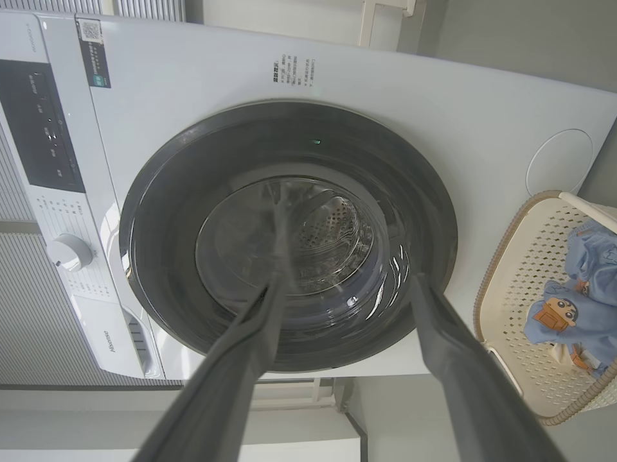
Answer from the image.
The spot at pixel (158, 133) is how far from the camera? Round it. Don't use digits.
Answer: Forty-one centimetres.
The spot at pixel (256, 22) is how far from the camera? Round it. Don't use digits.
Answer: One hundred seventeen centimetres.
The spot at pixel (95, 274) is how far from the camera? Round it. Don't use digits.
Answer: Fifty-one centimetres.
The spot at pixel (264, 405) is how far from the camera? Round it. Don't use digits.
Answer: Two hundred eight centimetres.
